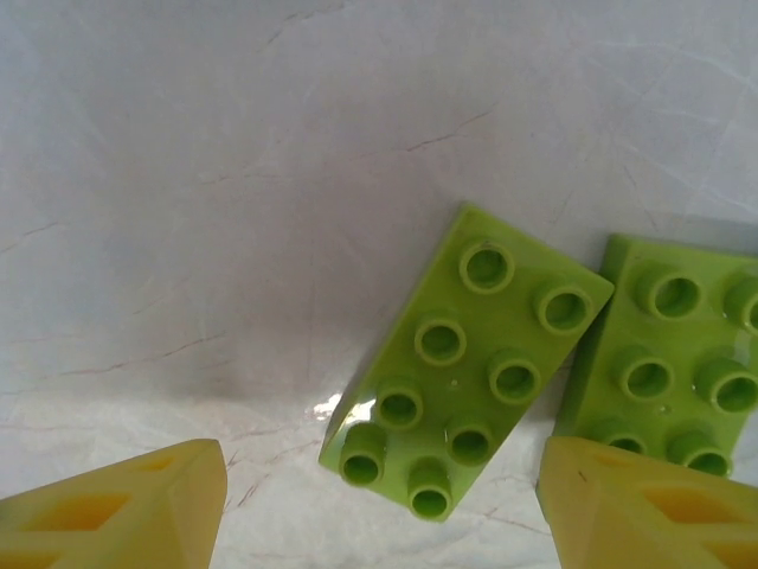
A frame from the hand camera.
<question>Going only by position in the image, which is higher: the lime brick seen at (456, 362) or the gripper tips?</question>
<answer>the lime brick seen at (456, 362)</answer>
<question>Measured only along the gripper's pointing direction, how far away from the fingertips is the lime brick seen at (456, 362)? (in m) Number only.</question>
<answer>0.008</answer>
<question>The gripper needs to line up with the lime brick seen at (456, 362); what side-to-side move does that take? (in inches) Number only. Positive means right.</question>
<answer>0.6</answer>
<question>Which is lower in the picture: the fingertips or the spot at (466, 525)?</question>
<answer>the spot at (466, 525)</answer>
